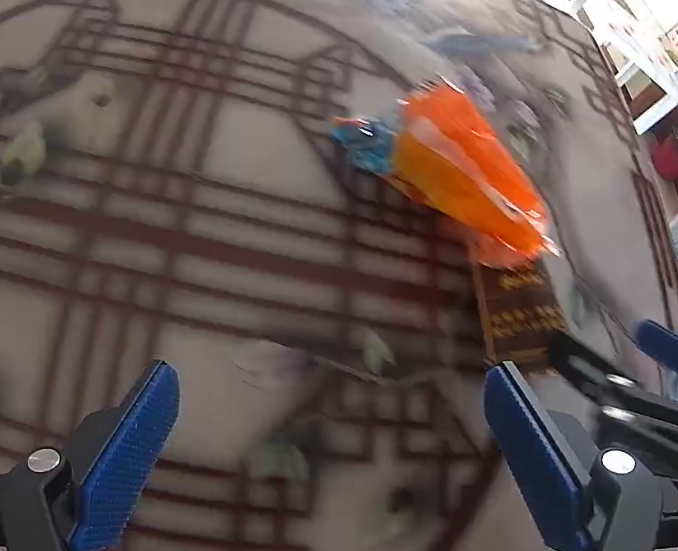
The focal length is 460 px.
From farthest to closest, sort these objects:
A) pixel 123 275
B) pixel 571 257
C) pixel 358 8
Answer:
pixel 358 8, pixel 571 257, pixel 123 275

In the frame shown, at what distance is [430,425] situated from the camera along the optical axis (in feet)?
0.718

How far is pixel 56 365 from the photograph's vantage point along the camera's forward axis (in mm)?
170

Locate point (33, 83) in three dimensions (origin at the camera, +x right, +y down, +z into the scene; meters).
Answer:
(-0.183, -0.112, 0.212)

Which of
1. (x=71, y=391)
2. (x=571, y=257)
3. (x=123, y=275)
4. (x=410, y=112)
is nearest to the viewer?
(x=71, y=391)

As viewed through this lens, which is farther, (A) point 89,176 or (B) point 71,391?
(A) point 89,176

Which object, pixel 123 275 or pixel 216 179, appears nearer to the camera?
pixel 123 275

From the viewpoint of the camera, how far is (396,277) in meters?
0.245

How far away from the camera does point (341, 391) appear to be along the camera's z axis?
21.1 cm

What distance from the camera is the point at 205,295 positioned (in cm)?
20.6

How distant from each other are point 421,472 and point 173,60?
27.5cm

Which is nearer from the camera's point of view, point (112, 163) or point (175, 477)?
point (175, 477)

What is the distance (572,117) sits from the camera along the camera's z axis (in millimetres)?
383

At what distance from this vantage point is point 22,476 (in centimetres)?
6.4

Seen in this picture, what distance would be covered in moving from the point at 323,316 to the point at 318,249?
0.036 meters

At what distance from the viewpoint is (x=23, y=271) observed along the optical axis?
7.00 inches

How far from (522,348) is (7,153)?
0.962 feet

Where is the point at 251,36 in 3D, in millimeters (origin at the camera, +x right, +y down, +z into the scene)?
(-60, -164, 280)

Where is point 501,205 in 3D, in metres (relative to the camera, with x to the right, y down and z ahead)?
(0.080, -0.034, 0.212)

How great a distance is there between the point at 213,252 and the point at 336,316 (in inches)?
2.65

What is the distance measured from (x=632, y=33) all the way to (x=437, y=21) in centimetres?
192.6

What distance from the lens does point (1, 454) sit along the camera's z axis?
0.146 meters

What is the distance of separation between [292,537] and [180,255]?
5.52 inches
